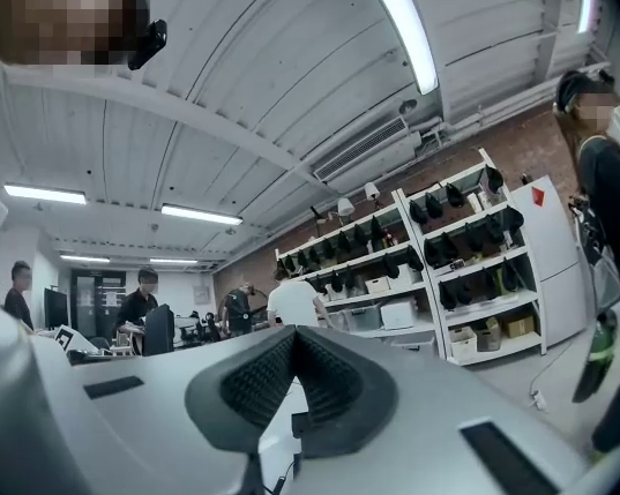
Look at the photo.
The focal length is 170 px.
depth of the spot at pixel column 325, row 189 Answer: Its depth is about 291.7 centimeters.
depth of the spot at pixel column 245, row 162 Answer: Its depth is about 209.2 centimeters.
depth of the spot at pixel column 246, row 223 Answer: Its depth is about 383.3 centimeters.
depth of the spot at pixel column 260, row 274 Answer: Its depth is about 440.6 centimeters.
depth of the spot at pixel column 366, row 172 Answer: Its depth is about 236.0 centimeters.
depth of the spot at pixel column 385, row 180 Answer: Its depth is about 253.8 centimeters.
